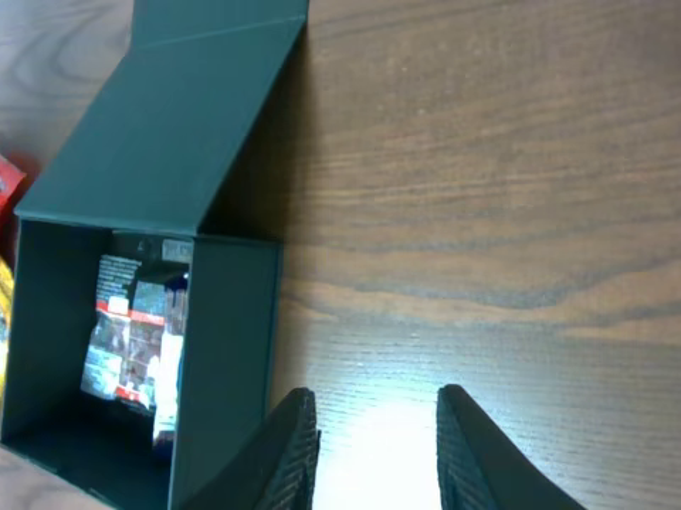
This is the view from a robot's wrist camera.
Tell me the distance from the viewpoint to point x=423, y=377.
0.279 m
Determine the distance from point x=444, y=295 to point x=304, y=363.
0.114 m
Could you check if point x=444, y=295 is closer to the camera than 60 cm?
yes
